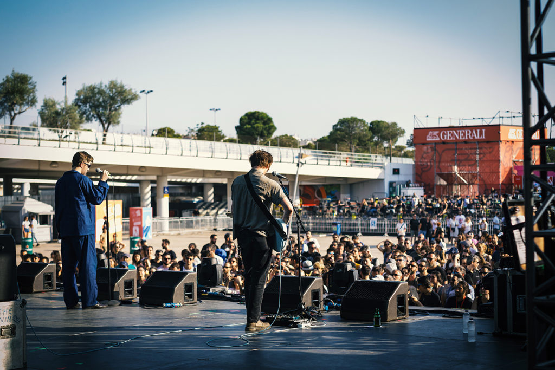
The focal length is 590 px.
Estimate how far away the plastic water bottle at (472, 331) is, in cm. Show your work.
Opposite edges: (471, 317), (471, 342)
Real size ≈ 22.1 cm
Size in the image = 342 - 317 = 25 px
Distance from the camera = focal length × real size / size in the image = 590 × 22.1 / 25 = 521.6 cm
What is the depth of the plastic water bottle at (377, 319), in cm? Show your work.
Opposite edges: (377, 308), (377, 327)
Real size ≈ 19.6 cm
Size in the image = 327 - 308 = 19 px
Distance from the camera = focal length × real size / size in the image = 590 × 19.6 / 19 = 608.6 cm
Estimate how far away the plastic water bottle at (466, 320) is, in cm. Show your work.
Opposite edges: (466, 310), (466, 333)
Real size ≈ 22.1 cm
Size in the image = 333 - 310 = 23 px
Distance from the camera = focal length × real size / size in the image = 590 × 22.1 / 23 = 566.9 cm
